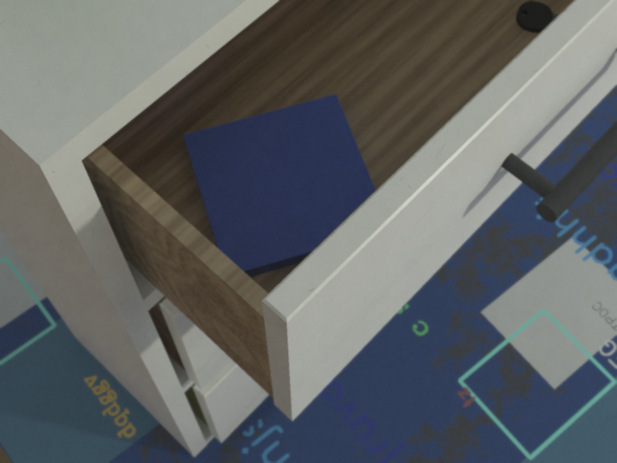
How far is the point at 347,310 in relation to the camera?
0.358 m

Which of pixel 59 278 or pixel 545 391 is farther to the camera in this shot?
pixel 545 391

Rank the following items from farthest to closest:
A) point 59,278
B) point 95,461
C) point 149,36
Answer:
point 95,461 → point 59,278 → point 149,36

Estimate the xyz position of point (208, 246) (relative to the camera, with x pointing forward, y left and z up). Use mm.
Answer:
(341, 39, -6)

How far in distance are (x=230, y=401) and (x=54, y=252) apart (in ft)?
0.813

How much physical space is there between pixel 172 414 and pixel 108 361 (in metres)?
0.108

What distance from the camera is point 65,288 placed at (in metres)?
0.537

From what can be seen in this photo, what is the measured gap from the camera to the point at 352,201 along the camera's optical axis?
1.513ft

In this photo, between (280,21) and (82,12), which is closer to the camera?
(82,12)

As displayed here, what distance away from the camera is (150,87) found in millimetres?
329

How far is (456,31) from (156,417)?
1.310 feet

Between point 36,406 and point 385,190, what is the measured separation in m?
0.527

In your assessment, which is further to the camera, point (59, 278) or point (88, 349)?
point (88, 349)

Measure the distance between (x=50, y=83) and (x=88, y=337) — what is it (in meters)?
0.384

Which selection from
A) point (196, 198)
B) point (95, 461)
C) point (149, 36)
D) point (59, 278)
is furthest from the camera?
point (95, 461)

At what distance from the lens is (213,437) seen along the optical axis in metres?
0.740

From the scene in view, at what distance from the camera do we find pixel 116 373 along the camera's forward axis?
0.713 meters

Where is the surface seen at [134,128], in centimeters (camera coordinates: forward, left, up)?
(44.8, 8.9, 5.2)

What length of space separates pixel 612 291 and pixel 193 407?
1.279 ft

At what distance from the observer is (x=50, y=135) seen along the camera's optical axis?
31.3 centimetres

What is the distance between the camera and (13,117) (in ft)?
1.037

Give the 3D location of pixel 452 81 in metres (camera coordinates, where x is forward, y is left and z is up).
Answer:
(0.507, -0.083, 0.086)

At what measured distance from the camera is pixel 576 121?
48.6 centimetres
